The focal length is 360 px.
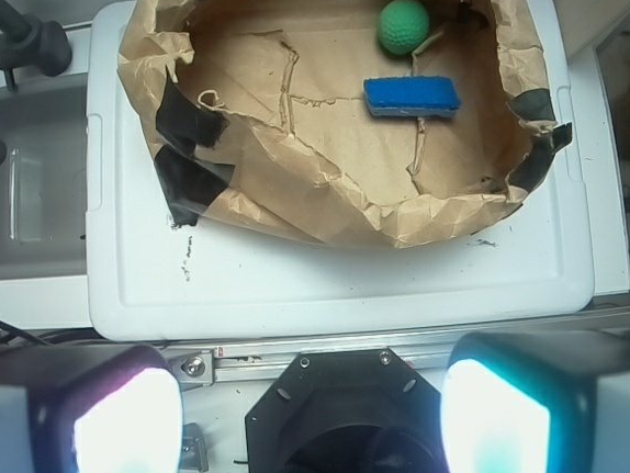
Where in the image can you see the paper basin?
(329,195)

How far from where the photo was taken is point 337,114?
0.31 metres

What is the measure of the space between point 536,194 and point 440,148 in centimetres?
9.3

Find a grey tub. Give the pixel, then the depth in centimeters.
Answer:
(22,179), 30.1 centimeters

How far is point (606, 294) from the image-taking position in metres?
0.31

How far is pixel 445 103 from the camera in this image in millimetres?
290

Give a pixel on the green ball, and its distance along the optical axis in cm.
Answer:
(403, 25), 28.9 cm

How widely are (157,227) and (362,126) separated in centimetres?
19.1

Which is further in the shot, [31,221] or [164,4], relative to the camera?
[31,221]

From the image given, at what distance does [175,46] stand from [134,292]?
191mm

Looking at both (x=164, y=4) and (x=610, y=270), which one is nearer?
(x=164, y=4)

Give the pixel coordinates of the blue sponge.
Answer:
(412, 97)

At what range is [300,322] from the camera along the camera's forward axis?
0.29 metres

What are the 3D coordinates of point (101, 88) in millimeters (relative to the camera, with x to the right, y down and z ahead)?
(-188, -131, 302)

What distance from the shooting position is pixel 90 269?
0.29 meters

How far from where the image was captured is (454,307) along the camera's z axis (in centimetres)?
29.7

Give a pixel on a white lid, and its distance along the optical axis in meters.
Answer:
(329, 278), 0.296 meters

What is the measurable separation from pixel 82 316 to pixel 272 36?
29.0 cm

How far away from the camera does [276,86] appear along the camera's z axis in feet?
1.01

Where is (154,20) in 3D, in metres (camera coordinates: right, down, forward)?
(-0.093, -0.126, 0.200)

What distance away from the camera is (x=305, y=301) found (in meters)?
0.29

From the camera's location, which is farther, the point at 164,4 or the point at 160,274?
the point at 160,274
